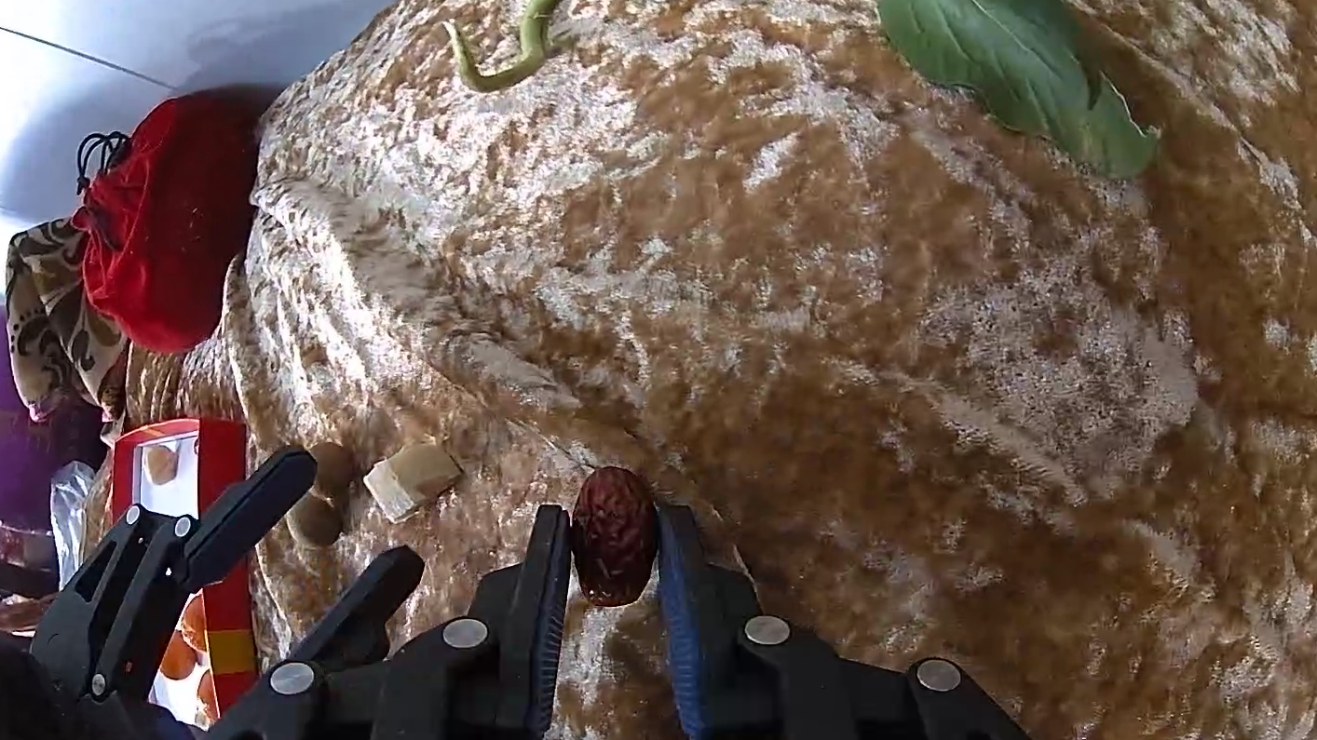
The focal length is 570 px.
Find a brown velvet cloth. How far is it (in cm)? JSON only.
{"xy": [990, 405], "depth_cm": 9.1}
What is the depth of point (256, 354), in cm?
24.9
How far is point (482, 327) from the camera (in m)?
0.165
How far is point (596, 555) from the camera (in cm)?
11.2
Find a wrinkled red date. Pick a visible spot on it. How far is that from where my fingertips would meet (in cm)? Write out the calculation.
Where the fingertips would meet: at (612, 530), depth ≈ 12.9 cm
Wrinkled red date: at (612, 540), depth ≈ 11.2 cm
Forward = object depth − fingertip depth = 11.2 − 12.9 = -1.7 cm
Right of the fingertips ≈ 0.0 cm
Down from the fingertips ≈ -0.3 cm
Total distance = √(forward² + right² + down²) = √((-1.7)² + 0.0² + (-0.3)²) = 1.7 cm
